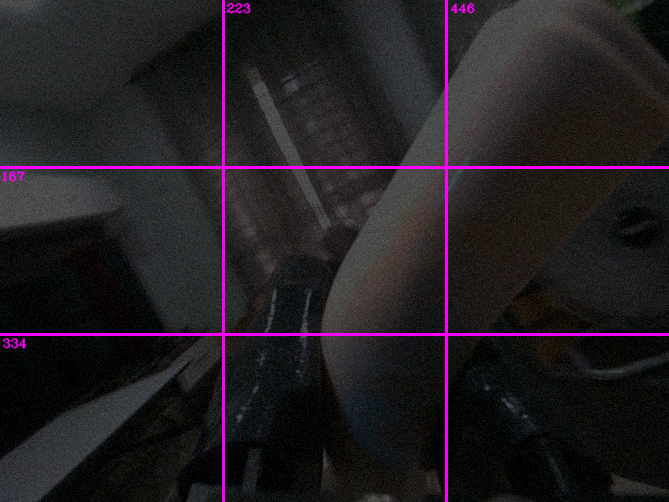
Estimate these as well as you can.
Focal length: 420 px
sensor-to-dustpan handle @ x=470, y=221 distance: 56 mm
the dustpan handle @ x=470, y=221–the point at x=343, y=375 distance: 30 mm
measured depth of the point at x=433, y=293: 58 mm
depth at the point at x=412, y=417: 64 mm
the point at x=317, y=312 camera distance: 69 mm
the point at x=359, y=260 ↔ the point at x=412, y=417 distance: 25 mm
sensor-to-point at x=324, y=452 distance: 66 mm
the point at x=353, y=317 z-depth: 61 mm
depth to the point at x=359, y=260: 63 mm
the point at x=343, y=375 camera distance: 64 mm
